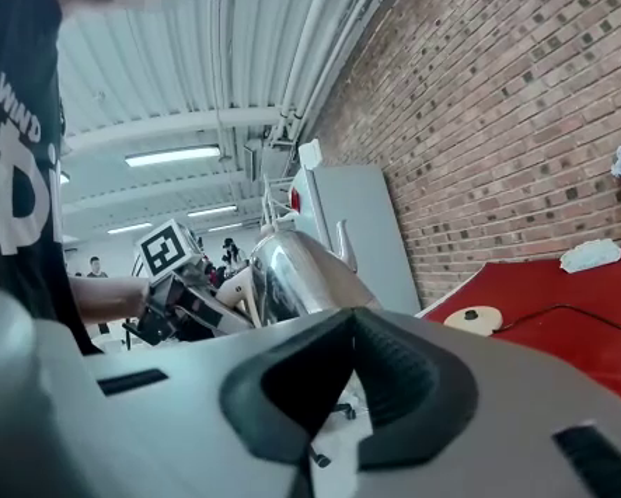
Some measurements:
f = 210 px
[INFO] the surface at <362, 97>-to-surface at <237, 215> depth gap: 3.37 meters
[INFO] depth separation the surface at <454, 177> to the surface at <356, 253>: 0.36 meters
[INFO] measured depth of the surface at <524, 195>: 0.56 meters
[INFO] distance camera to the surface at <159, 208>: 4.51 meters
